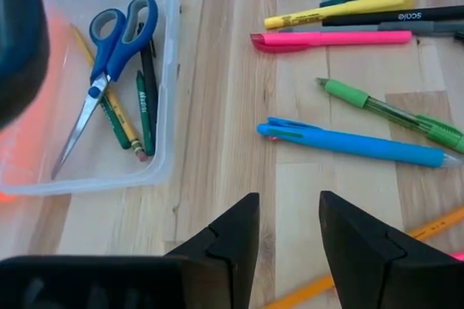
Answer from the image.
Which way would a fan aimed from the green pen at pixel (411,122) at the pink marker at pixel (333,39) push the air, left or right as seen by the camera? -> Left.
Plotting raw top-origin pixel (x, y) centers on a standard y-up chart, which point sits nearer the chart's top, the blue pen at pixel (354,145) or the yellow marker at pixel (333,13)? -> The blue pen.
If the yellow marker at pixel (333,13) were in the middle of the frame, which direction, right or left, would the camera turn to put the green pen at pixel (411,122) there instead? -> Right.
Turning the image 90 degrees clockwise, in which half would the blue pen at pixel (354,145) land, bottom or top? -> Bottom.
Sliding the camera sideways to centre the pink marker at pixel (333,39), which way should it move, right or left? -> Right.
Suppose a half-photo thumbnail must include the yellow marker at pixel (333,13). Which half, left or right, should it show? -> Right.
